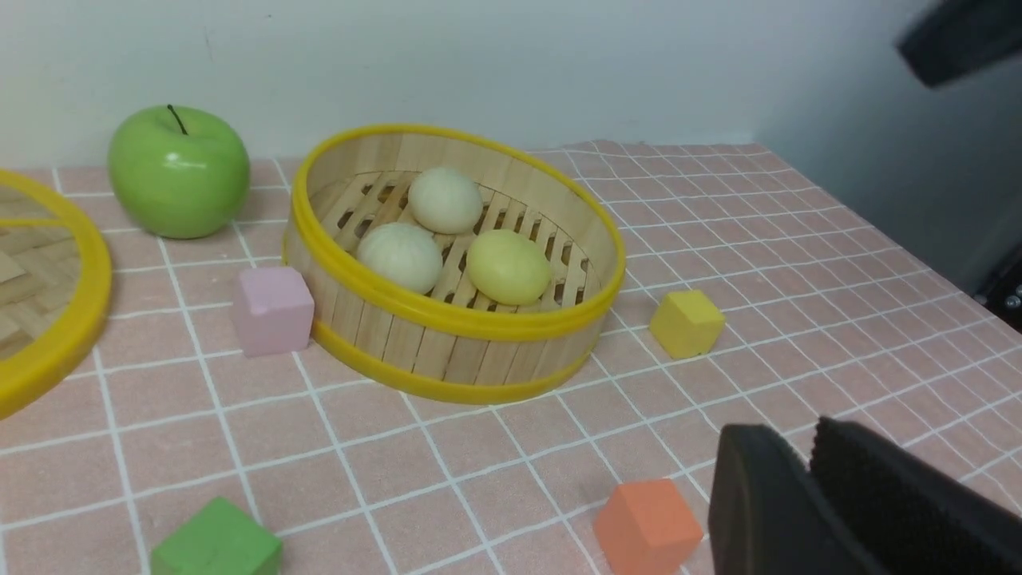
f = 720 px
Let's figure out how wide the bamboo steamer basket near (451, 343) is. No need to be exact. About 20 centimetres.
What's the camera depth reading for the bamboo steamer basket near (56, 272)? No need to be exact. Its depth is about 38 centimetres.
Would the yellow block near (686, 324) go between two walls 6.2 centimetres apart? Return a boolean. True
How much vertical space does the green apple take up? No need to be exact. It's 7 centimetres tall.
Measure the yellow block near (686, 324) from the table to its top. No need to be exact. I'd say 4 centimetres.
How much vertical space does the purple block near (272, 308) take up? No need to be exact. I'd say 3 centimetres.
